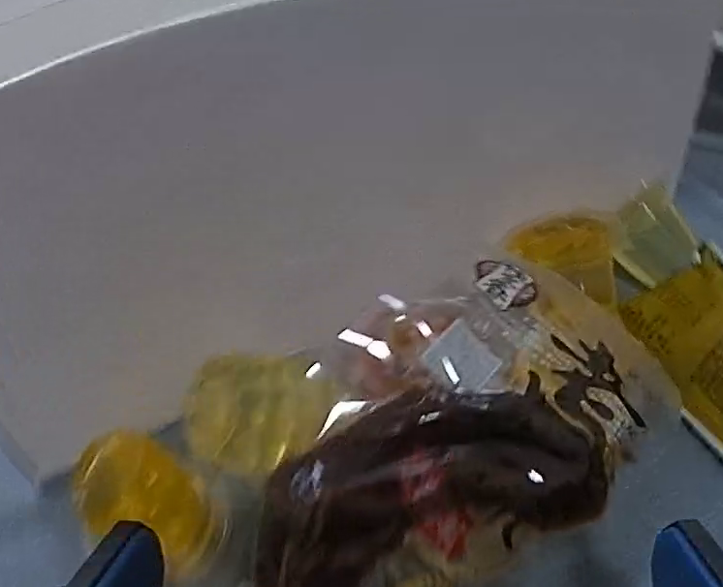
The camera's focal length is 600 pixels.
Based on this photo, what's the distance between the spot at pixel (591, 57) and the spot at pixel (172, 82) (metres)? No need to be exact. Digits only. 0.13
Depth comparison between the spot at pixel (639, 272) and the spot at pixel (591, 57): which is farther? spot at pixel (639, 272)
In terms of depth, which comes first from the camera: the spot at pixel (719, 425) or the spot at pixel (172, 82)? spot at pixel (172, 82)
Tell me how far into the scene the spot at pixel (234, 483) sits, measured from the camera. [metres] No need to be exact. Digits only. 0.17
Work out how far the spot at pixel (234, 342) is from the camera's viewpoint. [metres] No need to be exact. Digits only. 0.17
